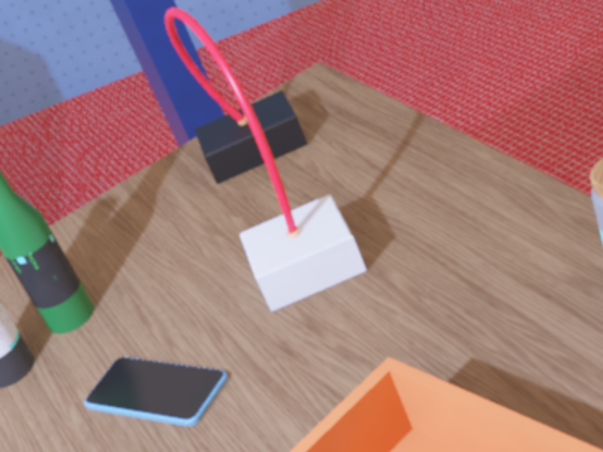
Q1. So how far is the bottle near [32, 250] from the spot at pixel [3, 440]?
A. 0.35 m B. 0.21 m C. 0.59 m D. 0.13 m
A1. B.

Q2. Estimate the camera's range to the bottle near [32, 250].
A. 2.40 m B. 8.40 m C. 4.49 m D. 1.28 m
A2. D.

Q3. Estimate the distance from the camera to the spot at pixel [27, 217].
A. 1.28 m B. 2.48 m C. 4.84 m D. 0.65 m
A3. A.

